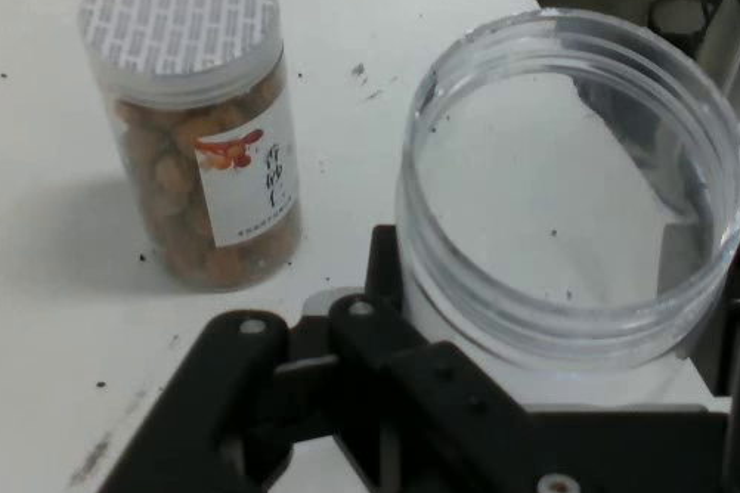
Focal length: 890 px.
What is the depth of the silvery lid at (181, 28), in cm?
27.9
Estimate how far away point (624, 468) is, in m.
0.108
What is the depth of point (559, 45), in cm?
18.5
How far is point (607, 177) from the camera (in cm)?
19.2
